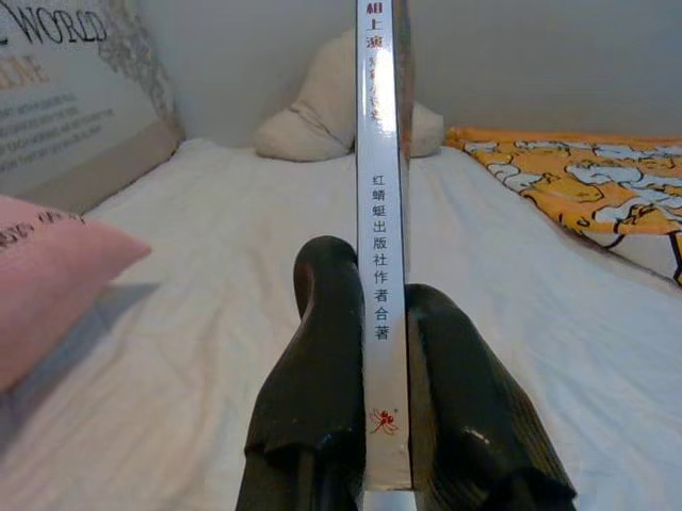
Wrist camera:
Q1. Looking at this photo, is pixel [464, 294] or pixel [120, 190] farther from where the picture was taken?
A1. pixel [120, 190]

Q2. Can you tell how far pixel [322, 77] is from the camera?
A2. 1.049 m

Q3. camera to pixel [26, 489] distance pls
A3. 0.282 m

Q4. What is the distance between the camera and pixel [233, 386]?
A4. 0.363 m

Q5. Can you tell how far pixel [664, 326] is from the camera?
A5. 0.441 m

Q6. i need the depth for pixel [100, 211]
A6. 0.745 m

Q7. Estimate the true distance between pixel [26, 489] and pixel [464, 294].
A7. 0.420 m

